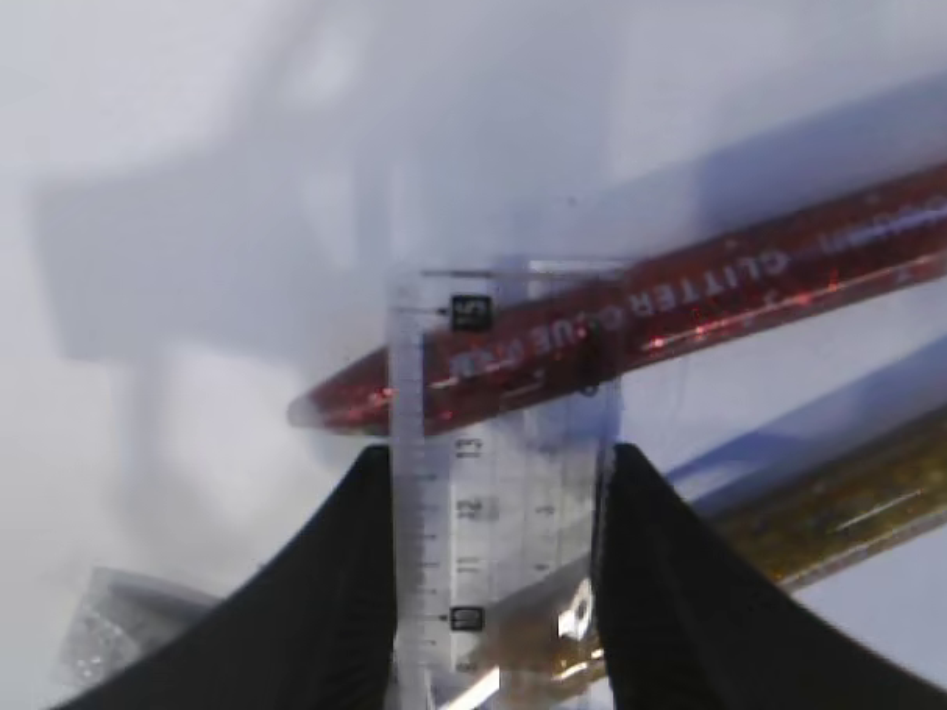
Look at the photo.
What would it take, sideways and vertically, for the arm to point at the red glitter glue at column 734, row 281? right: 0.030 meters; up: 0.036 meters
I'm aiming for the gold glue at column 874, row 500: left or right from here? right
Distance of the silver glue at column 109, row 634 from the gripper fingertips? about 0.068 meters
Depth reading at the red glitter glue at column 734, row 281? about 0.098 meters
